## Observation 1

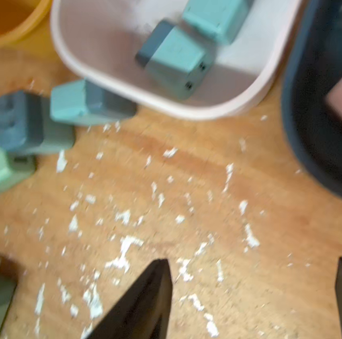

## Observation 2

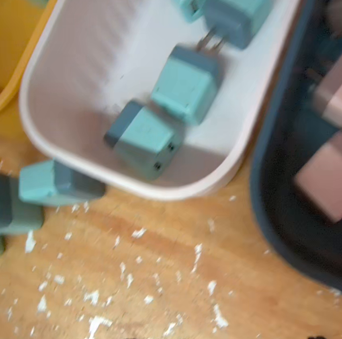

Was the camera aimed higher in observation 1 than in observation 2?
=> no
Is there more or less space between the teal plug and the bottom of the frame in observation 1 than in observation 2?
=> more
